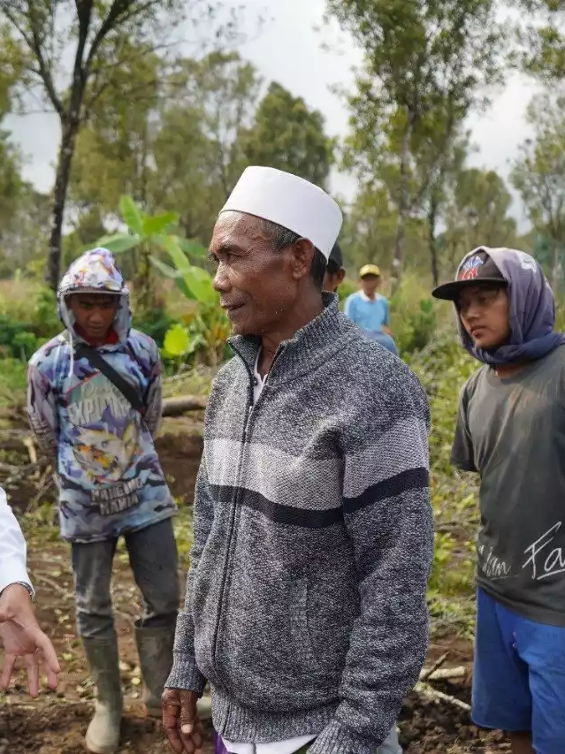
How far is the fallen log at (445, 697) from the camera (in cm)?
352.7
